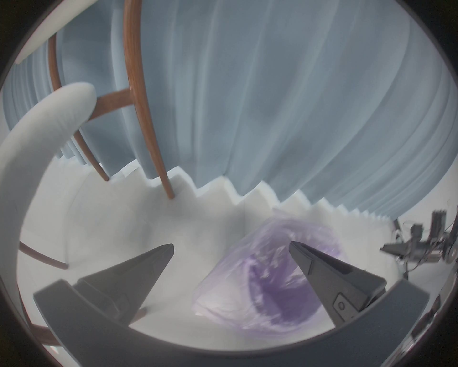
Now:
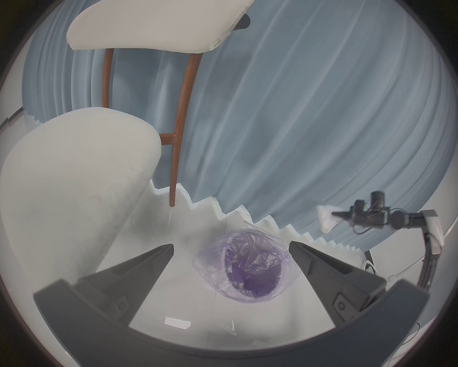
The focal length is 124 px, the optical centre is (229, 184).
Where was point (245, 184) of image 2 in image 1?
[266, 149]
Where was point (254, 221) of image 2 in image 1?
[280, 200]
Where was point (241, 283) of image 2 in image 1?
[277, 314]
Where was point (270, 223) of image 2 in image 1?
[299, 200]
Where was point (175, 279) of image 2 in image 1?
[188, 291]
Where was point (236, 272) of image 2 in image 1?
[268, 299]
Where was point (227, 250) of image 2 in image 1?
[252, 268]
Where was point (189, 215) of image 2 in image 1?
[196, 205]
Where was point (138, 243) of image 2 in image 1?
[137, 252]
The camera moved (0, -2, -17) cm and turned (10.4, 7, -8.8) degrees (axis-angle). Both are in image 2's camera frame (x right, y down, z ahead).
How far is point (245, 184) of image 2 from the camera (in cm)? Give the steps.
Match in image 1: (266, 149)
Lens distortion: small
Corrected for the turn = (266, 149) rotated by (-10.4, -7, 8.8) degrees = (252, 177)
Disparity in x = 252 - 245 = 7 px, too small to triangulate
Depth: about 48.3 cm
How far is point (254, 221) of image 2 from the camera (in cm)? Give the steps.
Match in image 1: (280, 200)
Lens distortion: small
Corrected for the turn = (280, 200) rotated by (-10.4, -7, 8.8) degrees = (260, 229)
Disparity in y = 229 - 221 = 8 px, too small to triangulate
Depth: about 66.8 cm
